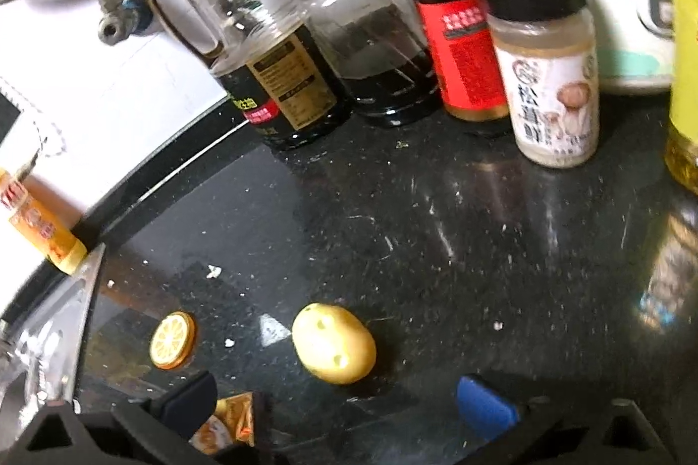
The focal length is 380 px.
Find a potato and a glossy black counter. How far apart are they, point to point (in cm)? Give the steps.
Potato: at (334, 342), depth ≈ 16.8 cm
Glossy black counter: at (472, 256), depth ≈ 19.1 cm
Gap in the image plane ≈ 8.4 cm
Depth gap = 19.1 - 16.8 = 2.3 cm
Distance = √(gap in the image plane² + depth gap²) = √(8.4² + 2.3²) = 8.7 cm
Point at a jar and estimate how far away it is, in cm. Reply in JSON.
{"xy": [549, 79], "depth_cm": 13.9}
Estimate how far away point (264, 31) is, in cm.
23.9
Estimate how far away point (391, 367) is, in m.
0.183
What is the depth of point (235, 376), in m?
0.227
